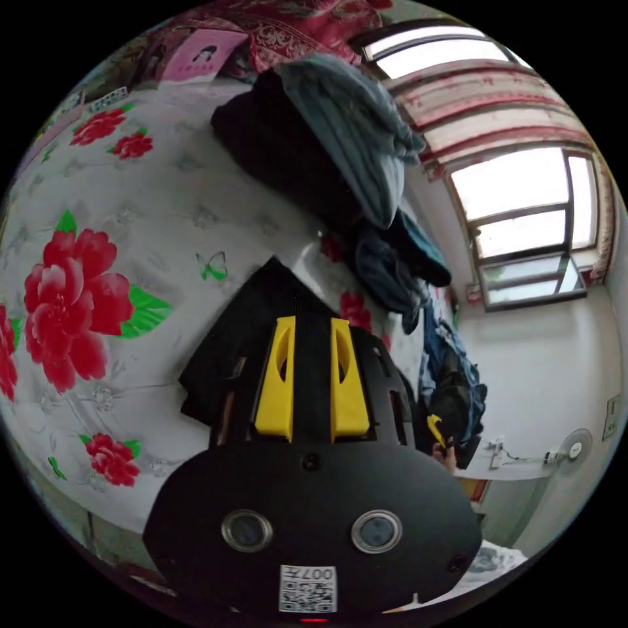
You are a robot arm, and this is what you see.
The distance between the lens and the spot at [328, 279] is 39.0 centimeters.
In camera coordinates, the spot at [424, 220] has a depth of 128.4 centimeters.
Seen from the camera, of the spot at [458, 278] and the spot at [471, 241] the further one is the spot at [458, 278].
